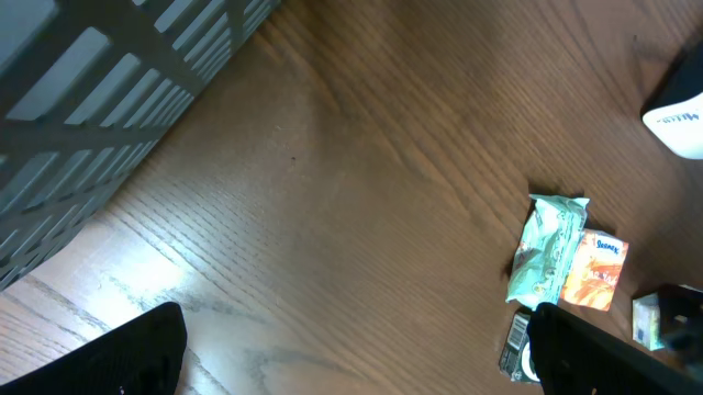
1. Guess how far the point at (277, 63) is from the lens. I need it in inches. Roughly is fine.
11 inches.
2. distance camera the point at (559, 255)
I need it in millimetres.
327 millimetres.
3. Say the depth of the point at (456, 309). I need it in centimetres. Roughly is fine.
35 centimetres.
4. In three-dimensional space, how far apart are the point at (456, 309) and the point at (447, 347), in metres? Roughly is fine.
0.04 metres.
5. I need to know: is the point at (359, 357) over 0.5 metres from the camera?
No.
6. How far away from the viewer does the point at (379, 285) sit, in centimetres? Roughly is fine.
33 centimetres.
